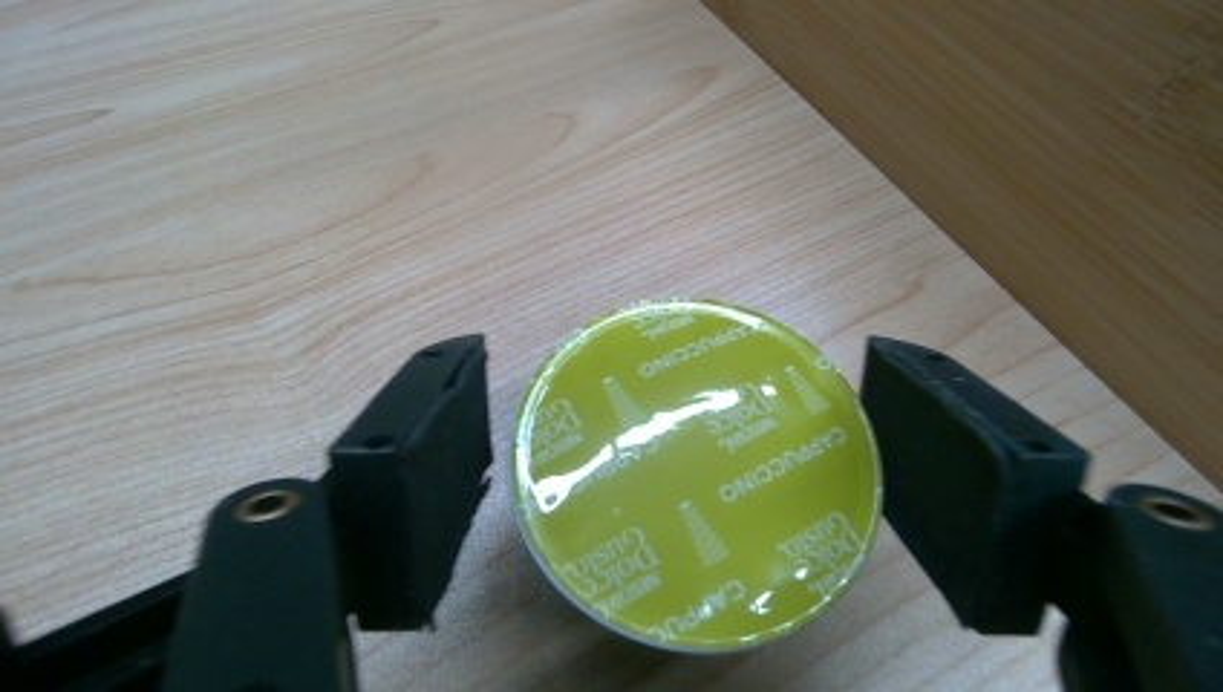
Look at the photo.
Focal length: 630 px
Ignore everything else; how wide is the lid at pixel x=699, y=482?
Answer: Probably around 45 millimetres.
